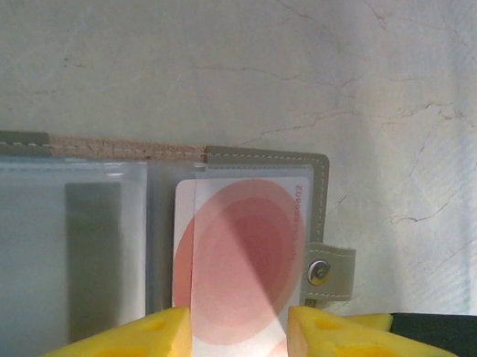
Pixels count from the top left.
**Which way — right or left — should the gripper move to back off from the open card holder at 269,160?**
left

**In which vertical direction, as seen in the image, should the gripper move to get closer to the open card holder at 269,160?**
up

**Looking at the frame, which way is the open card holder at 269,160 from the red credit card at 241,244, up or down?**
up

